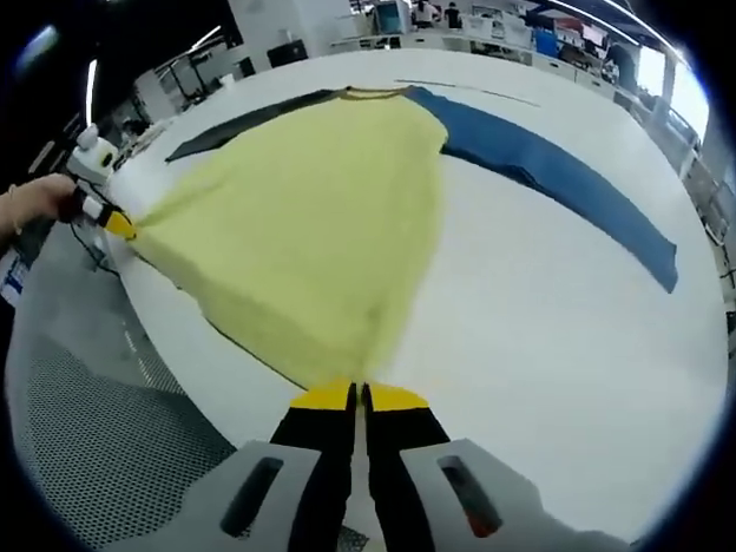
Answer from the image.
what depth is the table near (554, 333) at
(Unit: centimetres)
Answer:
approximately 11.2 centimetres
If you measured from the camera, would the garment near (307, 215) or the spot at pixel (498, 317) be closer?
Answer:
the spot at pixel (498, 317)
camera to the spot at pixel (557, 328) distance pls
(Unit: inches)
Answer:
approximately 4.4 inches
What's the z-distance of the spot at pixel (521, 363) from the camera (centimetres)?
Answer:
approximately 10.8 centimetres
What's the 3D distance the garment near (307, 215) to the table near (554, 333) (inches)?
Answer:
approximately 7.6 inches
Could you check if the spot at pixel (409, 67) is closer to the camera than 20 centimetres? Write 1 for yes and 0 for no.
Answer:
0
